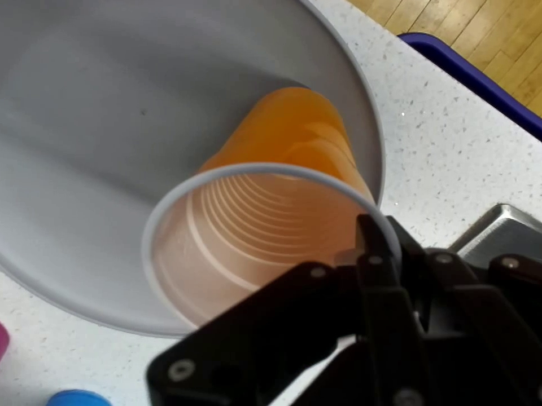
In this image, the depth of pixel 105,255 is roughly 30cm.
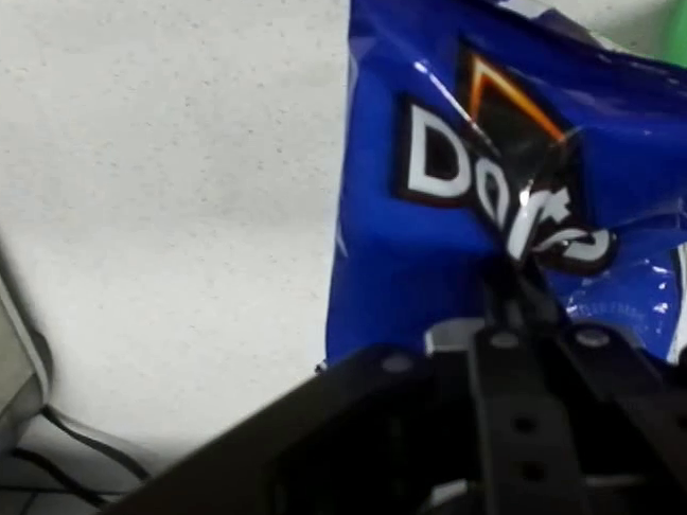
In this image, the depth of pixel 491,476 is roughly 9cm.
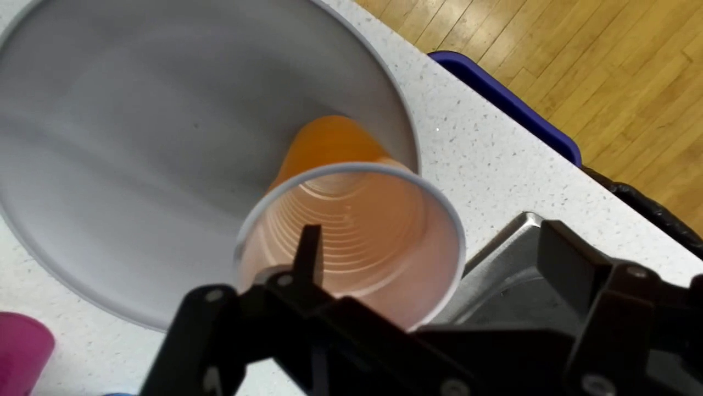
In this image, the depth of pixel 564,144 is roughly 71cm.
